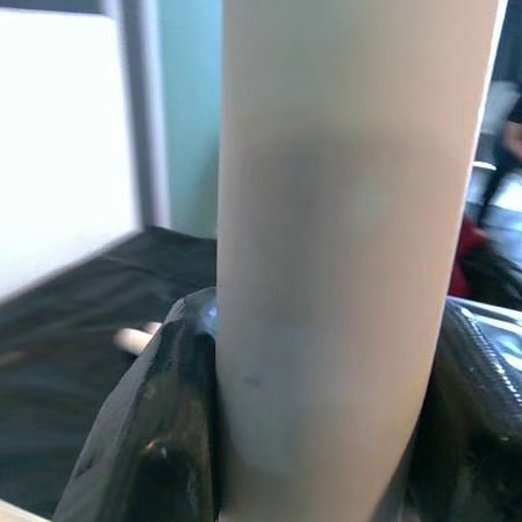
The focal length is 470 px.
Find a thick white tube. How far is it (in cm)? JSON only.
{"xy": [354, 95], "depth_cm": 5.2}
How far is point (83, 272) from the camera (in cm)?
83.6
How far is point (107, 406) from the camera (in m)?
0.06
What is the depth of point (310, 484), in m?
0.06
